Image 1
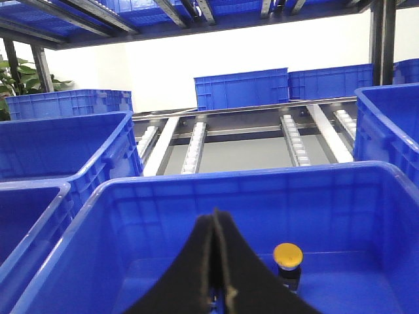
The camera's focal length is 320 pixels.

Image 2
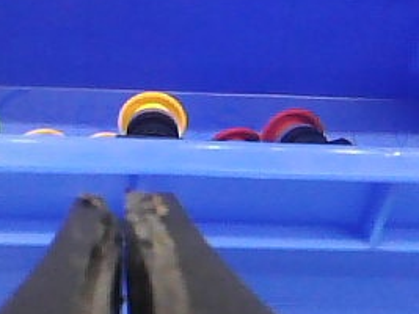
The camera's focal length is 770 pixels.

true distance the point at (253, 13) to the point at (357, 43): 8.0 cm
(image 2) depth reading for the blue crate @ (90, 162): 20.2 cm
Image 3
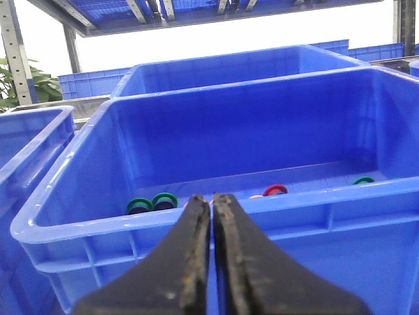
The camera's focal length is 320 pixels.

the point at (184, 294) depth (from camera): 5.7 cm
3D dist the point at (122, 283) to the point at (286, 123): 48.5 cm
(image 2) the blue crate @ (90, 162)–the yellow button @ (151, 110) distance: 22.8 cm
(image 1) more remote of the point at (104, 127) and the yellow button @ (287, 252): The point at (104, 127)
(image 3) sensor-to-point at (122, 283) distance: 6.2 cm
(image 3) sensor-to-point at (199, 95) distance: 49.0 cm
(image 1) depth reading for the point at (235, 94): 141.5 cm
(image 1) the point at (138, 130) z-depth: 113.5 cm
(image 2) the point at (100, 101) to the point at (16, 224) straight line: 31.9 cm
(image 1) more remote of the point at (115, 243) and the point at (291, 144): The point at (291, 144)
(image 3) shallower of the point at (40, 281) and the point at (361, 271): The point at (361, 271)
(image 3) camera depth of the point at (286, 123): 52.3 cm
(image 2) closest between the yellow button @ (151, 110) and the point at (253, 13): The yellow button @ (151, 110)
